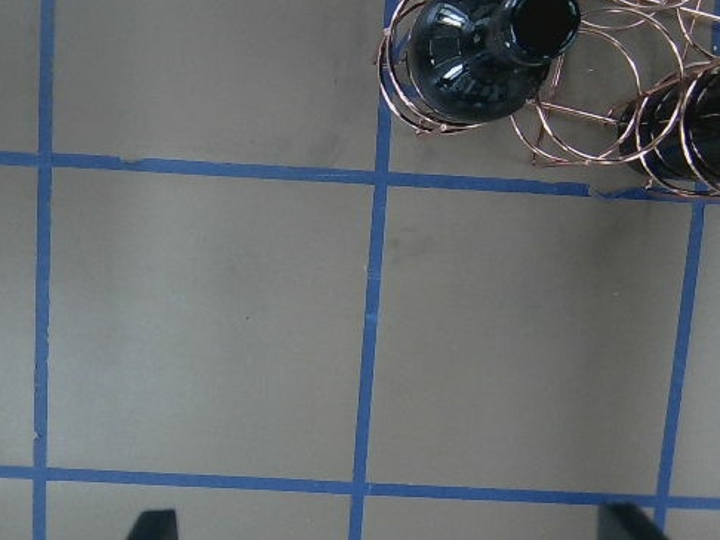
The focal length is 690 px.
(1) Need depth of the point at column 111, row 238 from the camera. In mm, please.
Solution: Estimated at 498 mm.
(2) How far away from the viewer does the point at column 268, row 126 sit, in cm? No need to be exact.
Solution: I'd estimate 49 cm.
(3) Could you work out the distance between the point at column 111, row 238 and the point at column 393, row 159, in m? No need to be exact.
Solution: That's roughly 0.21 m.
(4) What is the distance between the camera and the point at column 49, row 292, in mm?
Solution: Roughly 500 mm.
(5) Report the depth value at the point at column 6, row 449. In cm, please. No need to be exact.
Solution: Approximately 51 cm.
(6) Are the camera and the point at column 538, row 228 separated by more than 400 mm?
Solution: Yes.
